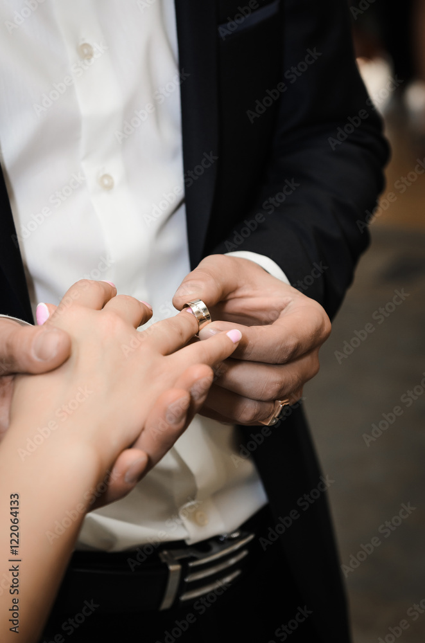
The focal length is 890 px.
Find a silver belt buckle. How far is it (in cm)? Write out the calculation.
Location: (204, 566)
Opposite edges: (159, 607), (254, 537)
Size in pixels = sqrt((254 - 159)^2 + (607 - 537)^2) = 118 px
Physical size: about 7.0 cm
Depth = focal length * physical size / size in pixels = 890 * 7.0 / 118 = 52.8 cm
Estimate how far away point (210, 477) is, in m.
0.519
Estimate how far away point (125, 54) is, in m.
0.494
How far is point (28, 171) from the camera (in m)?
0.477
